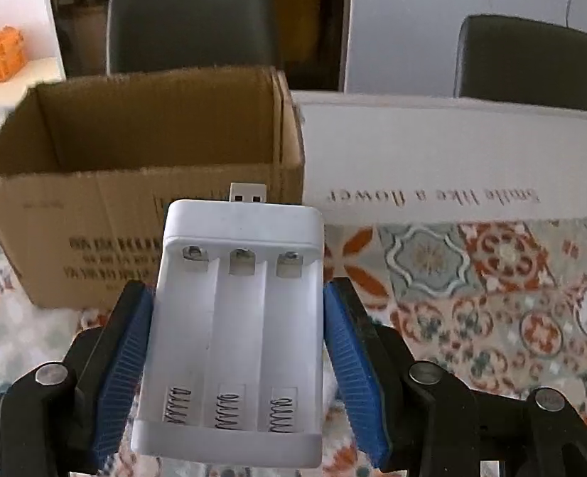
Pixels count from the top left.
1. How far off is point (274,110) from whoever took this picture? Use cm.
38.3 cm
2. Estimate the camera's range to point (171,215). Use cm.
12.3 cm
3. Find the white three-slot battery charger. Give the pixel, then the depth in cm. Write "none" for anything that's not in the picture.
(232,330), 11.4 cm
